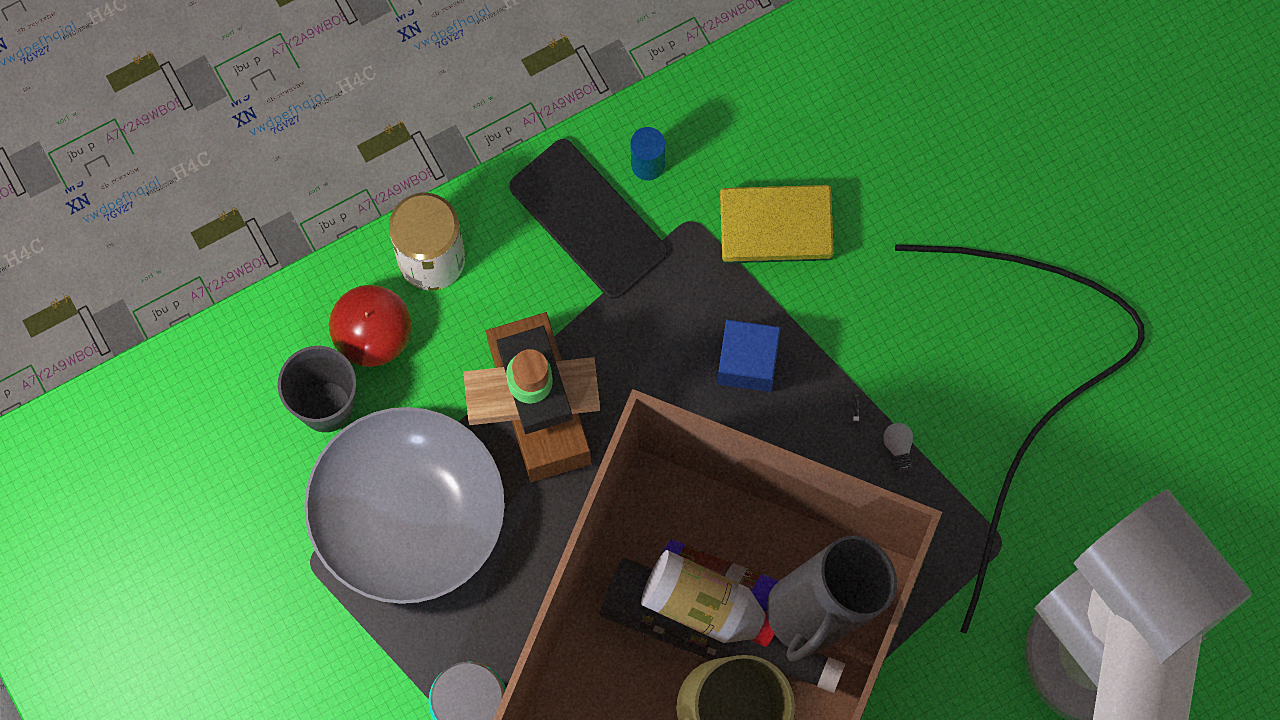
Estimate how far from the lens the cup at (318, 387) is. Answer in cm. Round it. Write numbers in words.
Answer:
three hundred fifty-one centimetres
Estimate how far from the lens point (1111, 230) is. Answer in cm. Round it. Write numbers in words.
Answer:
three hundred fifty-five centimetres
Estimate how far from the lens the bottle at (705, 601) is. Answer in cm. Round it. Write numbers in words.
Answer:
three hundred twenty-eight centimetres
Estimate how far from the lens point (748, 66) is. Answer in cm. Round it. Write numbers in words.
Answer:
three hundred fifty-nine centimetres
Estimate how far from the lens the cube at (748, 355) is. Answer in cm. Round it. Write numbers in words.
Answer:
three hundred forty-six centimetres
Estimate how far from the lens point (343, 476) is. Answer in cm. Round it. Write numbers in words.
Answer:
three hundred forty-eight centimetres
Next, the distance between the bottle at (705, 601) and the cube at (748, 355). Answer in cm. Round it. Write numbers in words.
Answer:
twenty-nine centimetres
